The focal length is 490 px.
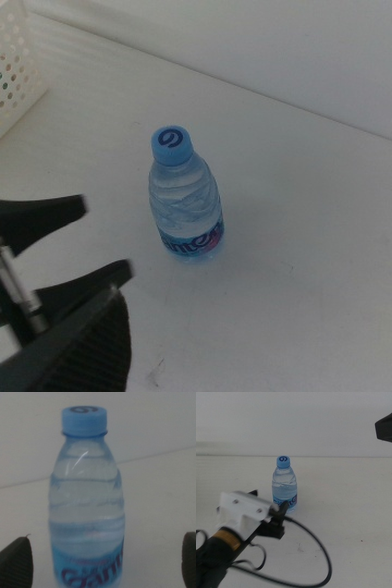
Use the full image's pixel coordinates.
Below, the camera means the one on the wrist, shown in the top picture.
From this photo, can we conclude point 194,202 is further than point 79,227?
No

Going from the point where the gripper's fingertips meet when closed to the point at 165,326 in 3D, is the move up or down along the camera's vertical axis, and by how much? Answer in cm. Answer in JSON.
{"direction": "down", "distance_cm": 9.4}

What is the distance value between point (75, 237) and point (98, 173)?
0.086 m

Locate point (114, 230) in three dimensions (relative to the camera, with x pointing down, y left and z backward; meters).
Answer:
(0.037, 0.087, -0.548)

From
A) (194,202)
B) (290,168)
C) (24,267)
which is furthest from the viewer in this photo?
(290,168)

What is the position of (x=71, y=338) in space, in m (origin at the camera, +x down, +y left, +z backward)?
(0.026, 0.023, -0.094)

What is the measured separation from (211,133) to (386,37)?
22.9 centimetres

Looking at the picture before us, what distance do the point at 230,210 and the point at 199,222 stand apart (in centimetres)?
9.5

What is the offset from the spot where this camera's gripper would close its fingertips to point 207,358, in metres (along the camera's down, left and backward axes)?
(0.119, 0.009, -0.341)

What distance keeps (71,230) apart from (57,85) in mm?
232

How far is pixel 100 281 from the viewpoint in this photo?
1.197 ft

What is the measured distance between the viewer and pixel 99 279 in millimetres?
365

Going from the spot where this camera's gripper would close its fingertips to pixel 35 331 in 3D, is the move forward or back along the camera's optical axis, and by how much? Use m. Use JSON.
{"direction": "forward", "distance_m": 0.215}

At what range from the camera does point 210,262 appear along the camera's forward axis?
1.686ft

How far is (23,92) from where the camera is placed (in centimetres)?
64.6

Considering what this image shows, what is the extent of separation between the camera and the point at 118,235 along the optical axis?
544 mm

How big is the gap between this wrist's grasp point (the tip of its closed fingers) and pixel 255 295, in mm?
380

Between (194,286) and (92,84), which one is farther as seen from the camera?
(92,84)

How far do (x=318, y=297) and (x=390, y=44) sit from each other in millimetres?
275

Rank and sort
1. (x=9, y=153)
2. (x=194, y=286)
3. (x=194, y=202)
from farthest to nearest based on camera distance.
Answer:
(x=9, y=153), (x=194, y=286), (x=194, y=202)

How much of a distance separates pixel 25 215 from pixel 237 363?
0.737ft

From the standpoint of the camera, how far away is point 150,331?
0.479m

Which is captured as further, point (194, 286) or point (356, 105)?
point (356, 105)

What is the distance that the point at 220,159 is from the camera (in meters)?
0.588

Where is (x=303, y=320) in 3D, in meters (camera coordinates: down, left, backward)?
(0.121, -0.103, -0.469)

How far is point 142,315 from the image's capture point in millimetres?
489

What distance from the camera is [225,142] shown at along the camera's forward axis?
602 mm
